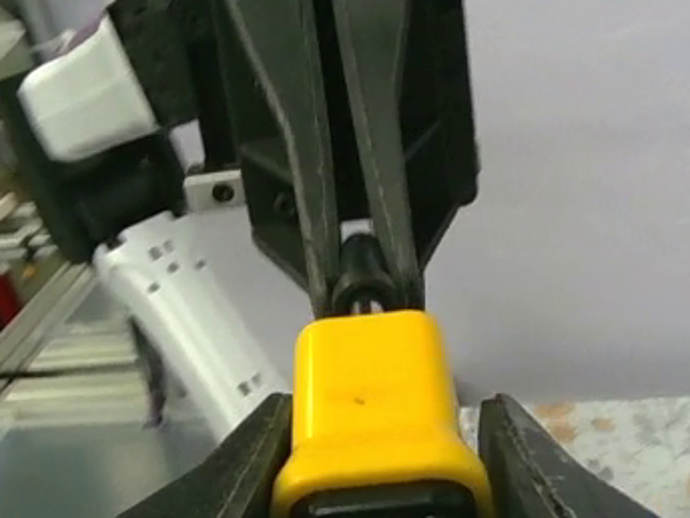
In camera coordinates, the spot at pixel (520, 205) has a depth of 768 millimetres.
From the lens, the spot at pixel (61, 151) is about 517 millimetres away.
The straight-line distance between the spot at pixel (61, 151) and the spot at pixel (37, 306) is 730 millimetres.
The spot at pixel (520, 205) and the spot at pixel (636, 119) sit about 124 millimetres from each other.
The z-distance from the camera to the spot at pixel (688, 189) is 726 millimetres.
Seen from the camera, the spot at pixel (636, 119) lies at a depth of 707 millimetres.
